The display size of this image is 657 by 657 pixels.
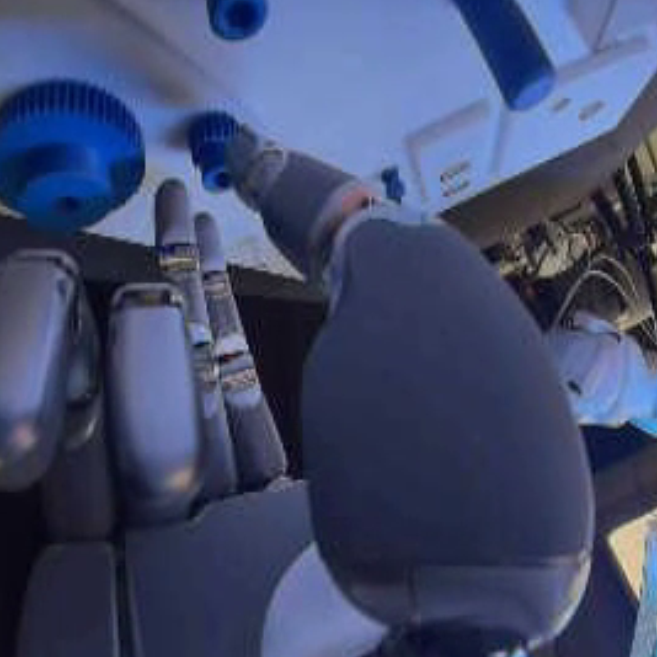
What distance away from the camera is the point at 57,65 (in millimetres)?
61

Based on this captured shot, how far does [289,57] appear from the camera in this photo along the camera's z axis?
0.307 ft

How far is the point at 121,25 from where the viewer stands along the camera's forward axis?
6.2cm

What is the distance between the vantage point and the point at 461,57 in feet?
0.377

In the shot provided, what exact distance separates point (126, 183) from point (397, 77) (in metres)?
0.115

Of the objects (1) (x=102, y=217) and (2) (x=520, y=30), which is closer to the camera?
(2) (x=520, y=30)

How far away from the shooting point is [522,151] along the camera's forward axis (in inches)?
9.36

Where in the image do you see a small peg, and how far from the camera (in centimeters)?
(217, 141), 10.8 centimeters

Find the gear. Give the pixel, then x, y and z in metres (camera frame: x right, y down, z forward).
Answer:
[65, 151], at (-0.085, -0.045, 0.079)

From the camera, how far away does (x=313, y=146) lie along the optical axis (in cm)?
15.0

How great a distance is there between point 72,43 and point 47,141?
0.100ft

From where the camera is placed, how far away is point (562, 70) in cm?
14.1

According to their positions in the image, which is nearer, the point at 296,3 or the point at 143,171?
the point at 296,3

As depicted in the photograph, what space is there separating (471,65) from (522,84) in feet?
0.227

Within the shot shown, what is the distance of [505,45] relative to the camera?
0.226 ft

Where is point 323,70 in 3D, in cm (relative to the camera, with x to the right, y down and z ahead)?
(0.0, -7.4, 10.4)

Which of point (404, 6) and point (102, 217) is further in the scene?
point (102, 217)

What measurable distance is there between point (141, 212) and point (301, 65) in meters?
0.105

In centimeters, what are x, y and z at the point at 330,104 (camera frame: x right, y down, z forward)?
(0.2, -7.4, 12.4)
